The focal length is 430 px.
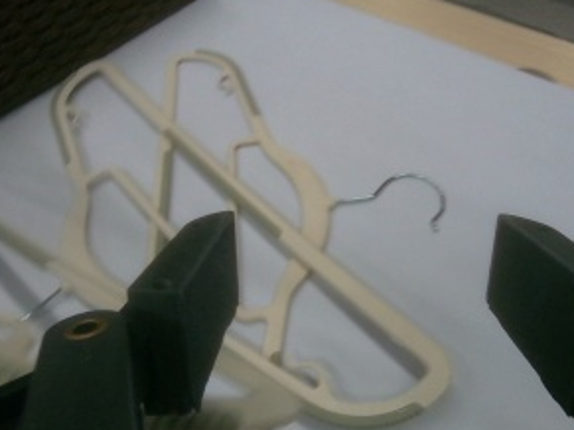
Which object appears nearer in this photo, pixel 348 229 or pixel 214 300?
pixel 214 300

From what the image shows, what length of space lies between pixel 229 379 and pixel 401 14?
42.7 centimetres

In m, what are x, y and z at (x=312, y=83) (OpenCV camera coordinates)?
(0.024, -0.120, 0.390)

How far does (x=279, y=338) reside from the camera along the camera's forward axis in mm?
253

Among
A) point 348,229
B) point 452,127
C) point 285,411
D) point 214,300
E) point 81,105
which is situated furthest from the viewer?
point 81,105

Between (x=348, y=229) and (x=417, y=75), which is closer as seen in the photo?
(x=348, y=229)

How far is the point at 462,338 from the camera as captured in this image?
0.792ft

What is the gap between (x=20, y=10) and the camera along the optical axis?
37.8 cm

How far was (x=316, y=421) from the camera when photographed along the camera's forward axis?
22.8 cm

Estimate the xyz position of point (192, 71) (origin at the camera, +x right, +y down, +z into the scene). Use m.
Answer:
(-0.090, -0.138, 0.420)

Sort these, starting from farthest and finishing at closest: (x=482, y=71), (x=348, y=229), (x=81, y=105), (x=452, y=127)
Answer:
(x=81, y=105) > (x=482, y=71) > (x=452, y=127) > (x=348, y=229)

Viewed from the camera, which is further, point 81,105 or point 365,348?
point 81,105

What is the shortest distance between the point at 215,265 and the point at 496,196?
26.7 cm

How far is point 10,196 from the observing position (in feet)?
1.149

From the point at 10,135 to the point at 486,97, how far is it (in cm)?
41.3

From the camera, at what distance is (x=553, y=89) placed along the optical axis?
35.1 cm

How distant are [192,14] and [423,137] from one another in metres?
0.306

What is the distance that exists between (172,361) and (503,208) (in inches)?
10.92

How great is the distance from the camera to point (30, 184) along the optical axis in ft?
1.166

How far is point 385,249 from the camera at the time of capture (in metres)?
0.282

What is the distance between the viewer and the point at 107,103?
0.405 meters

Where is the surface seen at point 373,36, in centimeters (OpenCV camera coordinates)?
(8.8, -18.0, 42.4)

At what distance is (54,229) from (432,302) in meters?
0.270
